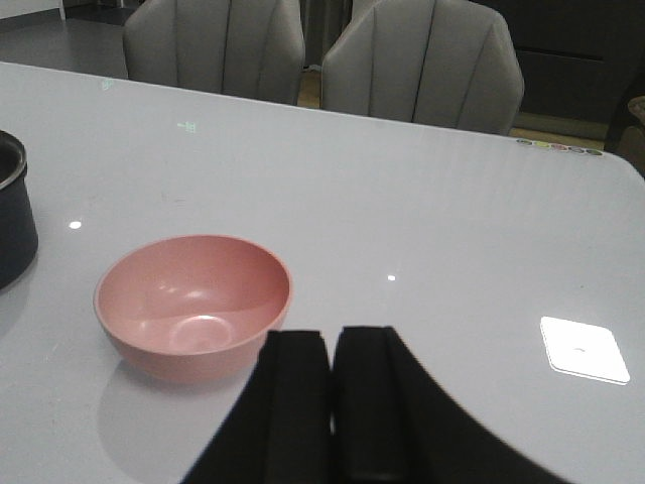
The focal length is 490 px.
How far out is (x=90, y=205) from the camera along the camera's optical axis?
1.784 ft

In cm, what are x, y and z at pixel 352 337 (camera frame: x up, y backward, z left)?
(-2.4, -11.2, -0.7)

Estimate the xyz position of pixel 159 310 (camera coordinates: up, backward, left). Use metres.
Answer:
(-0.062, -0.389, 0.125)

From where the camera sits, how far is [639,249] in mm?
566

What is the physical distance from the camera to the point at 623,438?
13.62 inches

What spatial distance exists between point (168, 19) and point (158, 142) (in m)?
0.686

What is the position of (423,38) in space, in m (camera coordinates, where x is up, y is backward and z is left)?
(0.457, -1.191, -0.249)

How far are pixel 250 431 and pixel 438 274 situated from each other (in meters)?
0.430

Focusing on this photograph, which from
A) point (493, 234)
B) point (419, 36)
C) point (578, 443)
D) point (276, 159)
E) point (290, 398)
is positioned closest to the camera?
point (290, 398)

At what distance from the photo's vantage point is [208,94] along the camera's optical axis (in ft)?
2.974

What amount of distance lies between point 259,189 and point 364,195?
13.1 centimetres

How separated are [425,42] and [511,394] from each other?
100.7 centimetres

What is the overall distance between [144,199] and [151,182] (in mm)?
45

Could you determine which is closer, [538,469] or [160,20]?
[538,469]

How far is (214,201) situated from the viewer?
57.9 centimetres

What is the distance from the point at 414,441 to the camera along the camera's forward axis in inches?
3.09

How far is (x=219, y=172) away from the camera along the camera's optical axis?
0.644 m

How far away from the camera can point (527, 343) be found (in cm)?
41.9

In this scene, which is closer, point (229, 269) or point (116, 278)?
point (116, 278)

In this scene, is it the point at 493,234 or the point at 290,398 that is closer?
the point at 290,398

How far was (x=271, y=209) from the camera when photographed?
0.574m

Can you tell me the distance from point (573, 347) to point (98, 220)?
0.468 metres

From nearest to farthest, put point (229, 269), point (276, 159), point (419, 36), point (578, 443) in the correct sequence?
point (578, 443) < point (229, 269) < point (276, 159) < point (419, 36)
